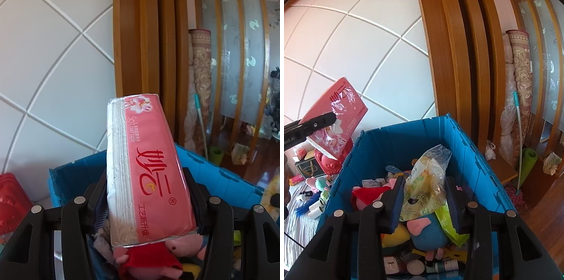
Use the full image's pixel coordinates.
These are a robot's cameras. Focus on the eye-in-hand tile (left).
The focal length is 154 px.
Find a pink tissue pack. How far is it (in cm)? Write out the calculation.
Position in the image: (145, 172)
Edge pixels: (106, 175), (179, 163)
Apparent span = √((179 − 106)² + (175 − 163)²) = 74 px
True span ≈ 4.4 cm
Depth = focal length × true span ÷ apparent span = 154 × 4.4 ÷ 74 = 9.2 cm
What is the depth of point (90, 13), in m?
0.534
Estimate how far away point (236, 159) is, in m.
1.245
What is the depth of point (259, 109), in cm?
103.3
